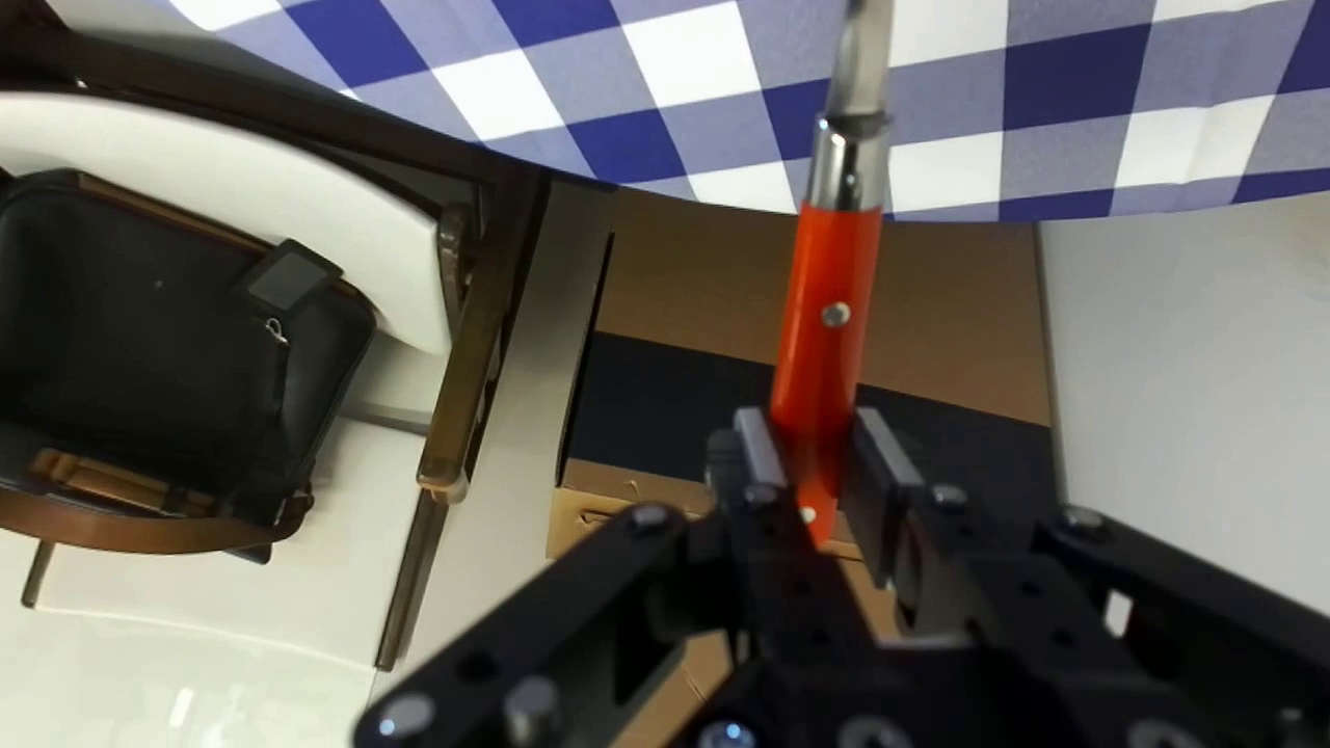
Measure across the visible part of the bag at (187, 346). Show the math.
Physical size ~ 35.3 cm
Endpoints: (187, 214), (187, 552)
Apparent size = 552 - 214 = 338 px
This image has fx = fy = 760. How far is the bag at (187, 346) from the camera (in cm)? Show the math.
Depth = focal length * physical size / apparent size = 760 * 35.3 / 338 = 79.4 cm
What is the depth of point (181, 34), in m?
0.74
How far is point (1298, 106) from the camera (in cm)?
27.3
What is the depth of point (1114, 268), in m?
0.81
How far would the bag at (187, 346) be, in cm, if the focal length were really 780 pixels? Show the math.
Depth = focal length * physical size / apparent size = 780 * 35.3 / 338 = 81.5 cm
